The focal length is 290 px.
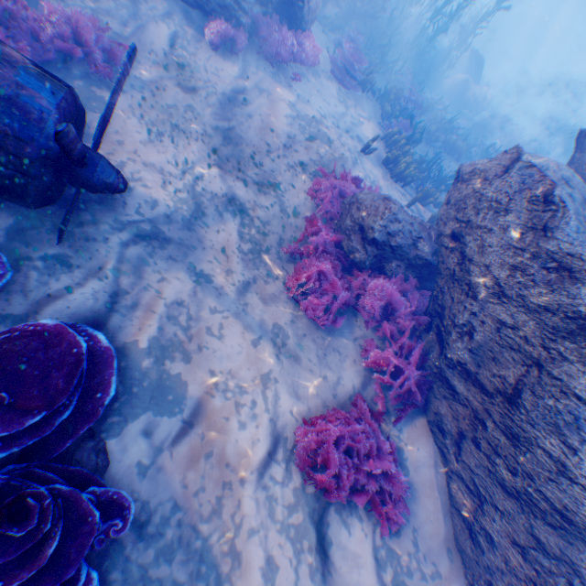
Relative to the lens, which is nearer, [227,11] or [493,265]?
[493,265]

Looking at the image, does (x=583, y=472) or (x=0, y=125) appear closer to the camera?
(x=0, y=125)

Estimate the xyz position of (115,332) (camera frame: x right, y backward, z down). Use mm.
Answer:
(-2253, -3727, 507)

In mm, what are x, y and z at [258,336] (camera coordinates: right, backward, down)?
(-558, -4766, 707)

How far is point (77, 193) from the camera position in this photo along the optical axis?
3889 mm

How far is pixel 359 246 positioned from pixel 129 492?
203 inches

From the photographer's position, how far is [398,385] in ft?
17.8

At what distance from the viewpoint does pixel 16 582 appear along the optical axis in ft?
6.89

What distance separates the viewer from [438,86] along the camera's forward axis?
2033 centimetres

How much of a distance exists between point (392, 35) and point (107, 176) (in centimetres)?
1731

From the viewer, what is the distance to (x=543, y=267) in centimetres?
396

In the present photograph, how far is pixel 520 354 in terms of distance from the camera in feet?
13.2

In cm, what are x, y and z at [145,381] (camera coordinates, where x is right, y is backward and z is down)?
(-185, -367, 111)

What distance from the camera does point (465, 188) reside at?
5473 mm

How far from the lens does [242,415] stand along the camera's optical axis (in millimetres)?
4109

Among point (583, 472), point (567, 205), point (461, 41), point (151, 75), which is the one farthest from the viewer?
point (461, 41)

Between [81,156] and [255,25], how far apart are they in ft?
24.2

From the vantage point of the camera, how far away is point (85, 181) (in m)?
3.80

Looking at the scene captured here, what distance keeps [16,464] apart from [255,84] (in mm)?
8678

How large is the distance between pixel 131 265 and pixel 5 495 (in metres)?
2.83

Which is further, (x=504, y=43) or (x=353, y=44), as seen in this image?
(x=504, y=43)

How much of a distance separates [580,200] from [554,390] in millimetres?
3199

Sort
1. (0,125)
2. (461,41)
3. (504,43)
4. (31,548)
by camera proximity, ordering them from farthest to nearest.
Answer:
1. (504,43)
2. (461,41)
3. (0,125)
4. (31,548)
